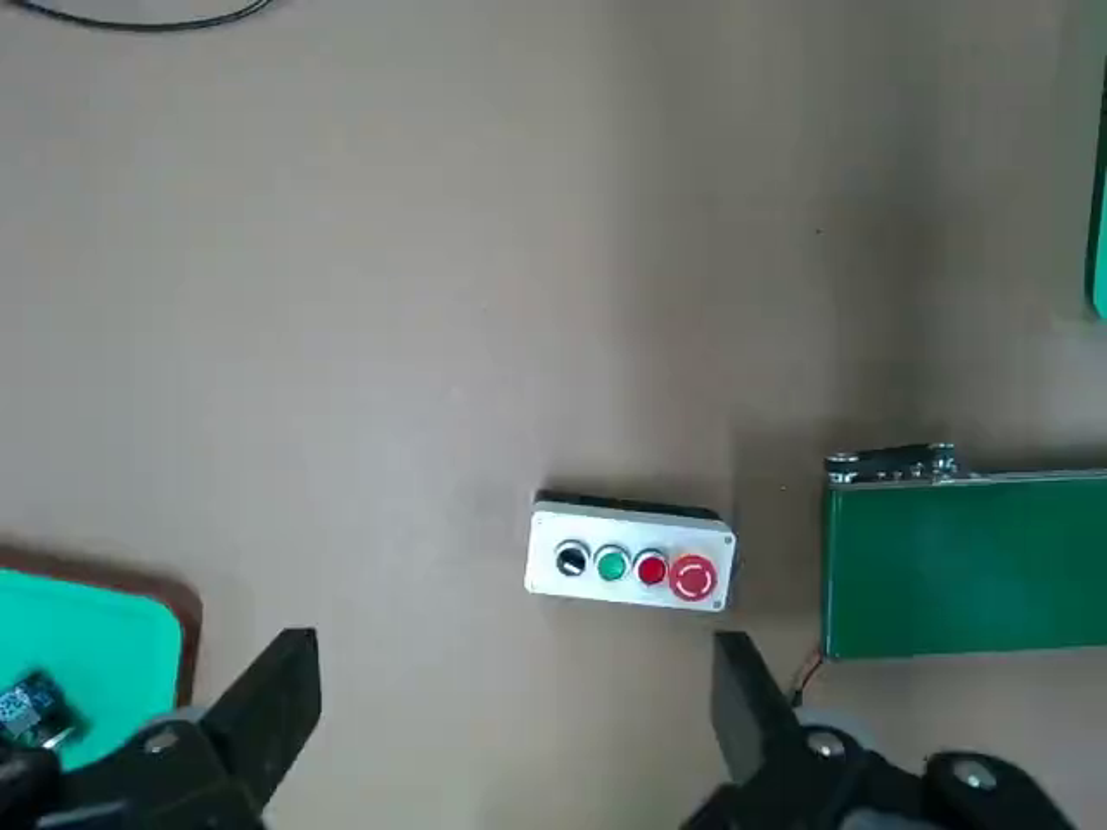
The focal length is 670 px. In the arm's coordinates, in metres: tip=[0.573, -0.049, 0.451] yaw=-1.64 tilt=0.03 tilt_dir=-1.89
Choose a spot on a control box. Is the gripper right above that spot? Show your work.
Control box: at (597, 549)
Going straight down, the gripper lands at: (541, 413)
Offset right in the image: about 0.045 m
Offset up in the image: about -0.106 m
Image right, in the arm's axes = (cos(yaw), sin(yaw)) = (cos(-1.64), sin(-1.64)) = (-0.069, -0.998)
Image up, in the arm's axes = (-sin(yaw), cos(yaw)) = (0.998, -0.069)
Move = offset right * image right + offset up * image up = 0.045 * (-0.069, -0.998) + (-0.106) * (0.998, -0.069) = (-0.109, -0.038) m
Goal = tip + move = (0.573, -0.049) + (-0.109, -0.038) = (0.464, -0.087) m
Distance to move = sqrt((-0.109)^2 + (-0.038)^2) = 0.115 m
Lined up (within 0.02 m)? 0.115 >= 0.02, so no
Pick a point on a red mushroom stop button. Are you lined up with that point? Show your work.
Red mushroom stop button: at (694, 578)
Going straight down, the gripper lands at: (541, 413)
Offset right in the image: about 0.122 m
Offset up in the image: about -0.126 m
Image right, in the arm's axes = (cos(yaw), sin(yaw)) = (cos(-1.64), sin(-1.64)) = (-0.069, -0.998)
Image up, in the arm's axes = (-sin(yaw), cos(yaw)) = (0.998, -0.069)
Move = offset right * image right + offset up * image up = 0.122 * (-0.069, -0.998) + (-0.126) * (0.998, -0.069) = (-0.134, -0.113) m
Goal = tip + move = (0.573, -0.049) + (-0.134, -0.113) = (0.439, -0.162) m
Distance to move = sqrt((-0.134)^2 + (-0.113)^2) = 0.175 m
Lined up (within 0.02 m)? 0.175 >= 0.02, so no
